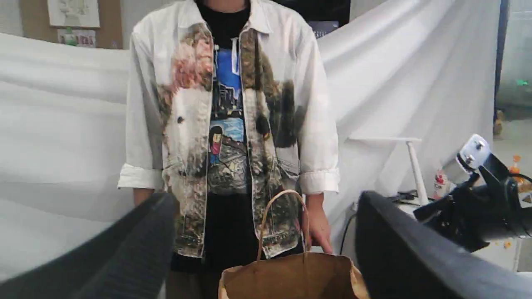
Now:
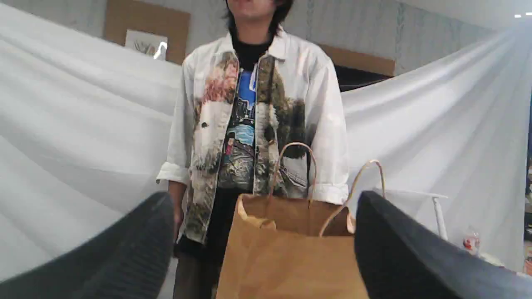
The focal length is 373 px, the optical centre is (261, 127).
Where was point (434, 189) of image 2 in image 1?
[406, 131]
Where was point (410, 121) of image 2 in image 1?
[382, 66]
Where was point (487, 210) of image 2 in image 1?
[455, 140]
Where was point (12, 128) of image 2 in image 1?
out of view
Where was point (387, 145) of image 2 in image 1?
[359, 95]
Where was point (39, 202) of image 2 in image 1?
out of view
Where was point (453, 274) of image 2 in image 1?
on the gripper
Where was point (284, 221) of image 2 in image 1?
[277, 285]
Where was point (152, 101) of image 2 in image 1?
[91, 92]
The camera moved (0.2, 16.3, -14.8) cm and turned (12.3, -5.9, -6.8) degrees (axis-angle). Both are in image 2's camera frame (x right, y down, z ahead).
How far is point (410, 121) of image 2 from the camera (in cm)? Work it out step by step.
Match in image 1: (382, 66)
Lens distortion: small
With the camera's turn undone = (382, 66) rotated by (-12.3, 5.9, 6.8) degrees = (427, 163)
Parallax in y = 163 - 121 = 42 px
Pixels from centre = 163 - 127 = 36 px
Depth = (focal length * move down - pixels from centre * move ahead) / parallax = (373 * 16.3 - 36 * (-14.8)) / 42 = (6079.9 - (-532.8)) / 42 = 6612.7 / 42 = 157.4 cm
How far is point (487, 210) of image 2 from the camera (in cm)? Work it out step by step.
Match in image 1: (455, 140)
Lens distortion: small
With the camera's turn undone = (455, 140) rotated by (-12.3, 5.9, 6.8) degrees = (508, 254)
Parallax in y = 254 - 210 = 44 px
Pixels from centre = 254 - 127 = 127 px
Depth = (focal length * move down - pixels from centre * move ahead) / parallax = (373 * 16.3 - 127 * (-14.8)) / 44 = (6079.9 - (-1879.6)) / 44 = 7959.5 / 44 = 180.9 cm
